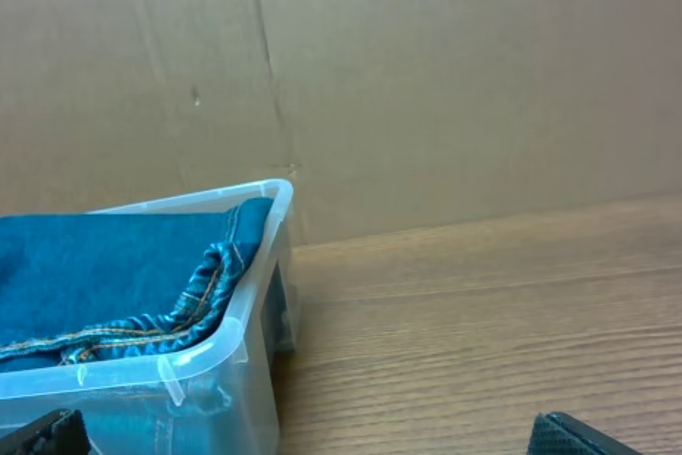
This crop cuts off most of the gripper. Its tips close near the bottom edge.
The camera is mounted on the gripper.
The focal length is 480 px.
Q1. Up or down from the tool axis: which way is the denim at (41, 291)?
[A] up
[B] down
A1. B

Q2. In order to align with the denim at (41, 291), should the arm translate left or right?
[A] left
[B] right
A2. A

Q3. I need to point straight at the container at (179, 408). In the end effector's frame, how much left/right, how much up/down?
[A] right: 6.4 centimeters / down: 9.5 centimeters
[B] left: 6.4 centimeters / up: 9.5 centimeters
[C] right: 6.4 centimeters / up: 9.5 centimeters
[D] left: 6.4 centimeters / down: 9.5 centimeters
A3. D

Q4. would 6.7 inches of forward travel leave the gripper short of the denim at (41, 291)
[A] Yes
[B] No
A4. A

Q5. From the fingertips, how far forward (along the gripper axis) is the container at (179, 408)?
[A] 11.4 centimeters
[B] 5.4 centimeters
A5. A

